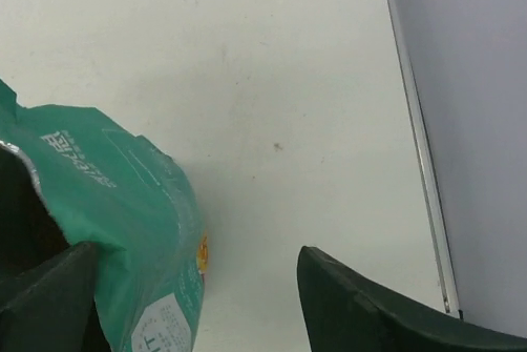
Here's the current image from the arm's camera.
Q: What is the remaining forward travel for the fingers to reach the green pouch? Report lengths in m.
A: Looks like 0.044 metres.
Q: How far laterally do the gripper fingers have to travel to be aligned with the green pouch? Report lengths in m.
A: About 0.041 metres to the left, I think.
